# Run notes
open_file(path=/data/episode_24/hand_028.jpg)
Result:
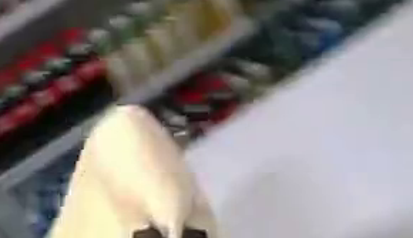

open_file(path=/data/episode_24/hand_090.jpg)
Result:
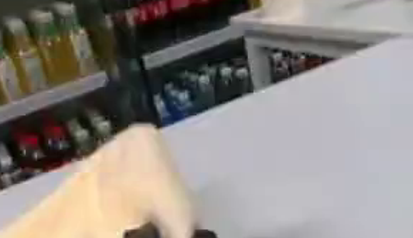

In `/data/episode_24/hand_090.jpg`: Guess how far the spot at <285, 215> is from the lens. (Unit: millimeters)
367
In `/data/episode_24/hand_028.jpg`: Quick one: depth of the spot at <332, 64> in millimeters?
633
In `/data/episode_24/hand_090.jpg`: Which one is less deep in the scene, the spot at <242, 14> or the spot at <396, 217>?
spot at <396, 217>
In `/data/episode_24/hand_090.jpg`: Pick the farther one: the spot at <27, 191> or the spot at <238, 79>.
spot at <238, 79>
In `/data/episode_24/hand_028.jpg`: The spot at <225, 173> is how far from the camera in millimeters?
515
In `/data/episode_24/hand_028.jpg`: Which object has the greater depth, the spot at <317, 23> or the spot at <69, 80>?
spot at <317, 23>
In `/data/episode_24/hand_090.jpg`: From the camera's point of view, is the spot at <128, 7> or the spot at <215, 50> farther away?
spot at <215, 50>
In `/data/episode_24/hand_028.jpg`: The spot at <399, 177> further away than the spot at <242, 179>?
no
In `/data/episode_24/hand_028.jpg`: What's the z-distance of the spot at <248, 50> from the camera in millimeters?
1557
